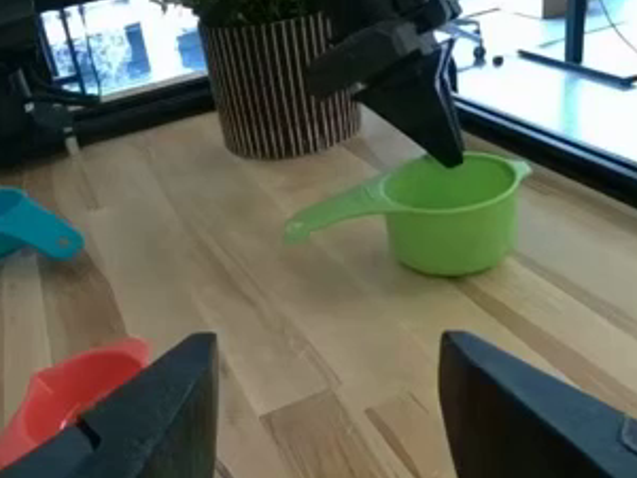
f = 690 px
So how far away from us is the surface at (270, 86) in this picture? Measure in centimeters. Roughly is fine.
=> The depth is 57 centimeters.
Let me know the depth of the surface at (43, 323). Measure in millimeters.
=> It's 412 millimeters away.
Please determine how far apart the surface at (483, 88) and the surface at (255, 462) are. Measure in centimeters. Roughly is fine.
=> Close to 345 centimeters.
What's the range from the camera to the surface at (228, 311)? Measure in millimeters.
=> I'd estimate 403 millimeters.
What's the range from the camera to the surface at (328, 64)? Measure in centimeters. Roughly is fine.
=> 35 centimeters from the camera.
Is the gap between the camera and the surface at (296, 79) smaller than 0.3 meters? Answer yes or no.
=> No
